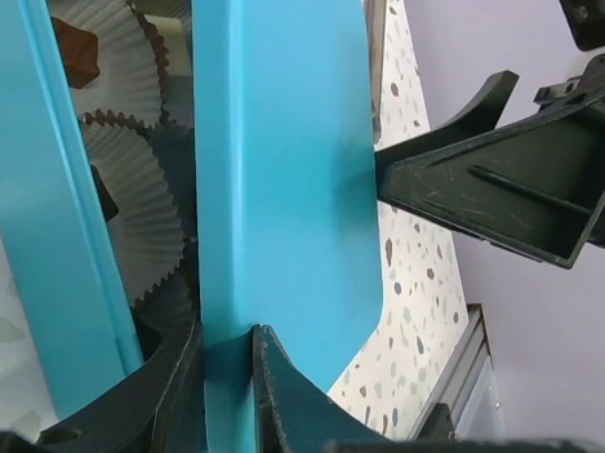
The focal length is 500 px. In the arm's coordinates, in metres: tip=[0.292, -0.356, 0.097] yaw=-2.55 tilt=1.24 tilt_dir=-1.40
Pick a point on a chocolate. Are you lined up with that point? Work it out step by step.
Chocolate: at (76, 52)
Spot straight below the gripper: (67, 339)
Gap right in the image ≈ -0.016 m
Gap up in the image ≈ 0.112 m
Image right, in the arm's axes = (cos(yaw), sin(yaw)) = (cos(-2.55), sin(-2.55)) = (-0.830, -0.558)
Image up, in the arm's axes = (-sin(yaw), cos(yaw)) = (0.558, -0.830)
Move = gap right · image right + gap up · image up = -0.016 · (-0.830, -0.558) + 0.112 · (0.558, -0.830) = (0.076, -0.084) m
Target = tip + move = (0.292, -0.356) + (0.076, -0.084) = (0.368, -0.440) m
Length of the move = √(0.076² + (-0.084)²) = 0.113 m
Lined up (within 0.02 m)? 0.113 ≥ 0.02, so no
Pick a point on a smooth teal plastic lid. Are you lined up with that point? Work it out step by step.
Smooth teal plastic lid: at (279, 132)
Spot straight below the gripper: (67, 339)
Gap right in the image ≈ 0.005 m
Gap up in the image ≈ 0.060 m
Image right, in the arm's axes = (cos(yaw), sin(yaw)) = (cos(-2.55), sin(-2.55)) = (-0.830, -0.558)
Image up, in the arm's axes = (-sin(yaw), cos(yaw)) = (0.558, -0.830)
Move = gap right · image right + gap up · image up = 0.005 · (-0.830, -0.558) + 0.060 · (0.558, -0.830) = (0.029, -0.053) m
Target = tip + move = (0.292, -0.356) + (0.029, -0.053) = (0.321, -0.409) m
Length of the move = √(0.029² + (-0.053)²) = 0.060 m
Lined up (within 0.02 m)? 0.060 ≥ 0.02, so no
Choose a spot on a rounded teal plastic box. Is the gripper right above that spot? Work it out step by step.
Rounded teal plastic box: at (29, 198)
Spot straight below the gripper: (67, 339)
Gap right in the image ≈ -0.035 m
Gap up in the image ≈ 0.044 m
Image right, in the arm's axes = (cos(yaw), sin(yaw)) = (cos(-2.55), sin(-2.55)) = (-0.830, -0.558)
Image up, in the arm's axes = (-sin(yaw), cos(yaw)) = (0.558, -0.830)
Move = gap right · image right + gap up · image up = -0.035 · (-0.830, -0.558) + 0.044 · (0.558, -0.830) = (0.054, -0.017) m
Target = tip + move = (0.292, -0.356) + (0.054, -0.017) = (0.346, -0.373) m
Length of the move = √(0.054² + (-0.017)²) = 0.057 m
Lined up (within 0.02 m)? 0.057 ≥ 0.02, so no
